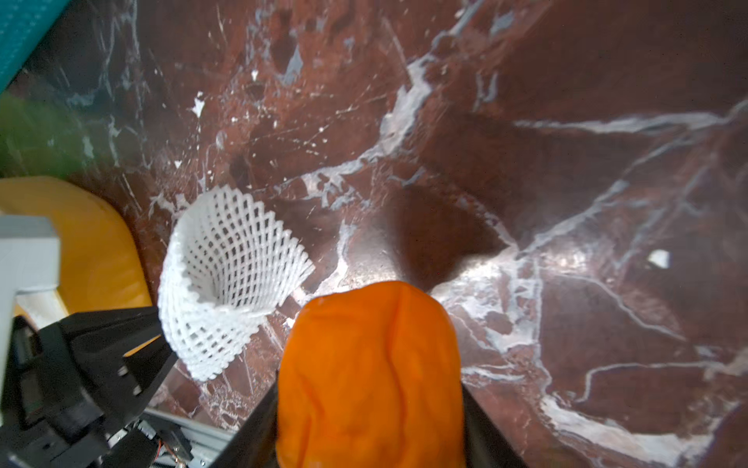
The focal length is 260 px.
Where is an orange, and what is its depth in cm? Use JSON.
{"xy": [370, 390], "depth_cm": 6.5}
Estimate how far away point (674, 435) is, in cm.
12.3
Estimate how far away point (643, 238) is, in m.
0.101
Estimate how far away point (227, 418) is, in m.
0.330
